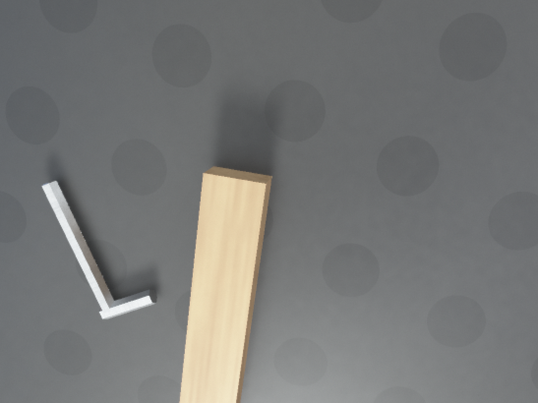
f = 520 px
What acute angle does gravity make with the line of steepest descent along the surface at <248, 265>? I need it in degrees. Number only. 89
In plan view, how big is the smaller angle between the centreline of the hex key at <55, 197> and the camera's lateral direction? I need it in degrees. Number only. 68
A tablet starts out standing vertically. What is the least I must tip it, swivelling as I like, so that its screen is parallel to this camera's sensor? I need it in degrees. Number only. 73
